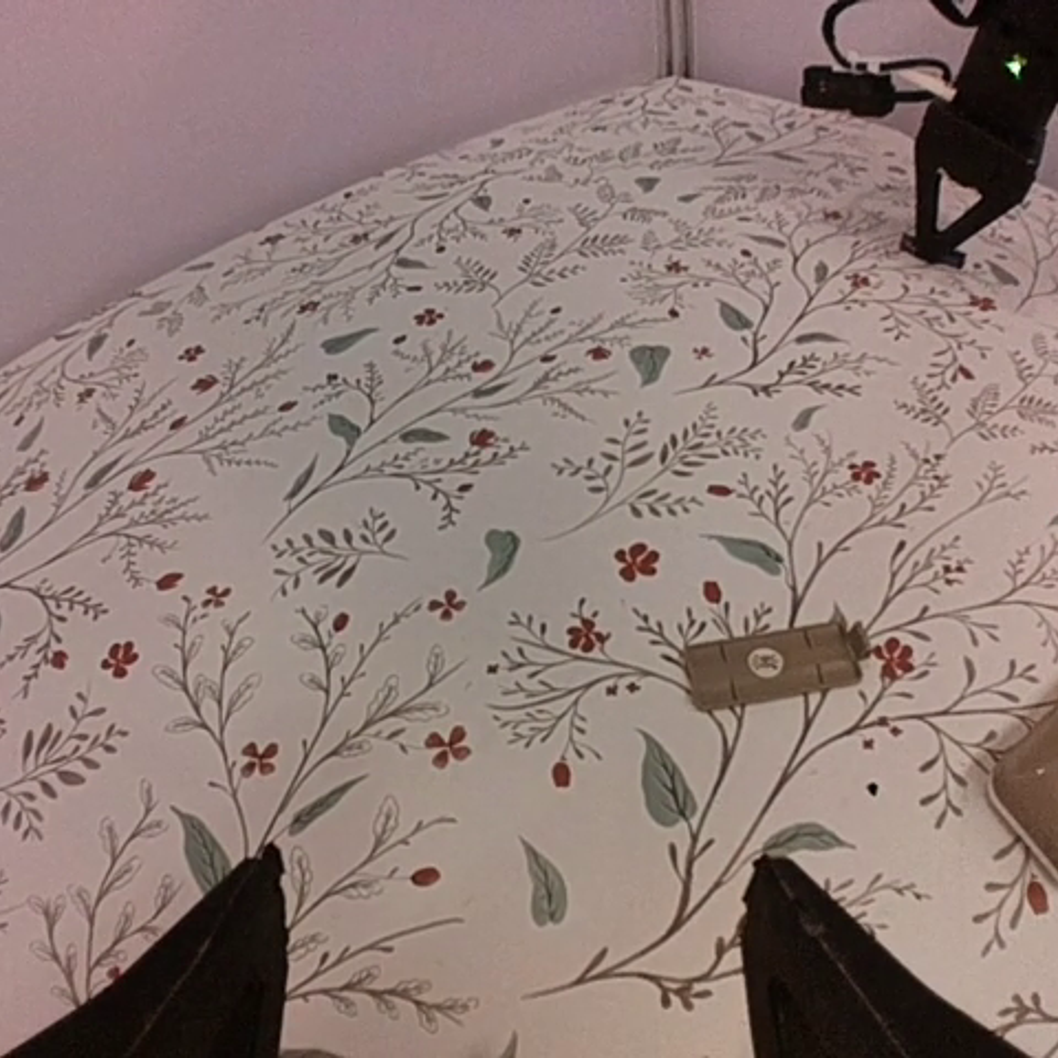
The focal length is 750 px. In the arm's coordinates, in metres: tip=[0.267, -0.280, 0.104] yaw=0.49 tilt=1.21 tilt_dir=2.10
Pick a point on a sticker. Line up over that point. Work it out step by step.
Sticker: pixel (768, 662)
Where the gripper would land: (555, 993)
Offset right in the picture ~ 0.071 m
Offset up in the picture ~ 0.096 m
Picture right, in the arm's axes = (cos(yaw), sin(yaw)) = (cos(0.49), sin(0.49)) = (0.882, 0.471)
Picture up, in the arm's axes = (-sin(yaw), cos(yaw)) = (-0.471, 0.882)
Move = offset right * picture right + offset up * picture up = 0.071 * (0.882, 0.471) + 0.096 * (-0.471, 0.882) = (0.017, 0.118) m
Target = tip + move = (0.267, -0.280) + (0.017, 0.118) = (0.284, -0.162) m
Length of the move = sqrt(0.017**2 + 0.118**2) = 0.119 m
Lined up before the move (within 0.02 m)? 0.119 >= 0.02, so no
